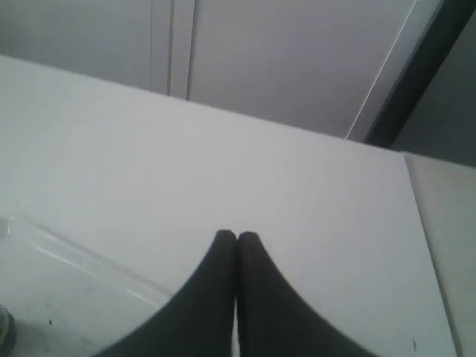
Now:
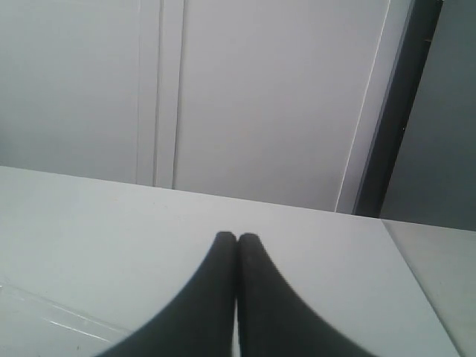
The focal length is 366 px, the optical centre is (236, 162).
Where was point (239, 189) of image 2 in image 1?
[258, 90]
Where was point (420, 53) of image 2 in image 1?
out of view
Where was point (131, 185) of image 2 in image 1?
[141, 93]
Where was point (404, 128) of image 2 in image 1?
[458, 40]
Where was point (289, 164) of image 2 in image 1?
[317, 69]
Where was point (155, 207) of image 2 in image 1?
[166, 126]
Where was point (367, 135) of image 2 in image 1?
[413, 44]
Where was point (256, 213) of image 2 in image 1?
[271, 140]
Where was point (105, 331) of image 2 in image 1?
[112, 274]
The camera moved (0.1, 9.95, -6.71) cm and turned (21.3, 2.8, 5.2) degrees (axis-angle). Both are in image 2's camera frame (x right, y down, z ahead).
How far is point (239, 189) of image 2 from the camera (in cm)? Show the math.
Same point in image 1: (258, 90)
Lens distortion: small
Without the rotation = (258, 90) rotated by (-21.3, -2.8, -5.2) degrees = (239, 227)
Parallax in y = 227 - 189 = 38 px
Pixels from centre = 227 - 162 = 65 px
Depth = (focal length * move down - pixels from centre * move ahead) / parallax = (366 * 9.95 - 65 * (-6.71)) / 38 = (3641.7 - (-436.15)) / 38 = 4077.85 / 38 = 107.3 cm
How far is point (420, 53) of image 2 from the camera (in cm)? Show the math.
Same point in image 1: out of view, so can't triangulate
Depth: about 90.5 cm
